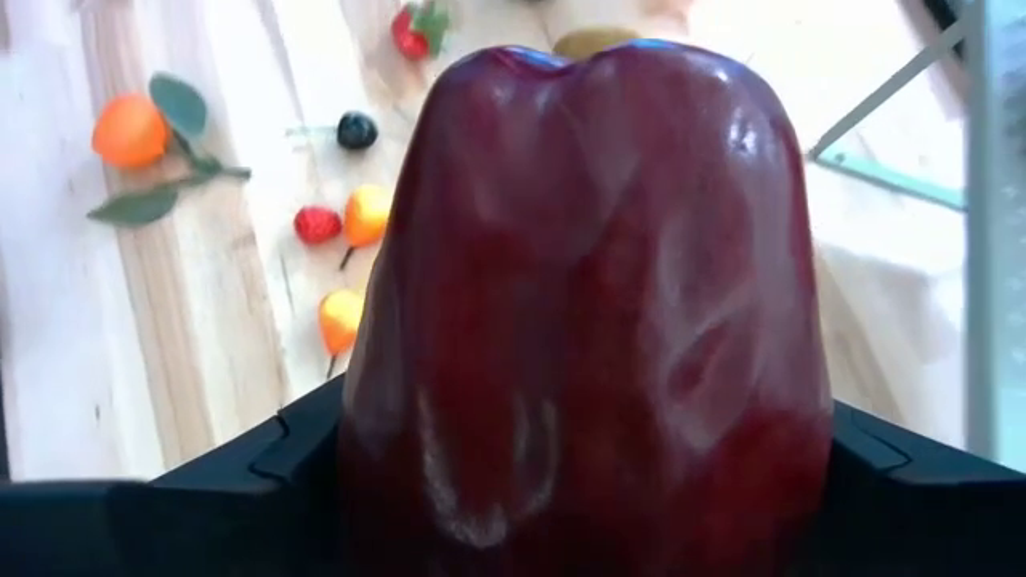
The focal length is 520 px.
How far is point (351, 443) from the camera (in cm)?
6.8
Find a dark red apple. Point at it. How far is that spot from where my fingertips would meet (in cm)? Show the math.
Where the fingertips would meet: at (560, 373), depth ≈ 10.9 cm
Dark red apple: at (585, 430), depth ≈ 5.8 cm
Forward = object depth - fingertip depth = 5.8 - 10.9 = -5.1 cm
Right of the fingertips ≈ -0.2 cm
Down from the fingertips ≈ -0.2 cm
Distance = sqrt(forward^2 + right^2 + down^2) = sqrt((-5.1)^2 + (-0.2)^2 + (-0.2)^2) = 5.1 cm
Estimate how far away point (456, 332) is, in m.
0.06
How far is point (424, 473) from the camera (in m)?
0.06
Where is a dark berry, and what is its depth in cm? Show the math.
Location: (358, 130)
Edge pixels: (337, 131), (377, 131)
Size in pixels = 377 - 337 = 40 px
Actual size ≈ 2.5 cm
Depth = focal length * actual size / size in pixels = 520 * 2.5 / 40 = 32.5 cm
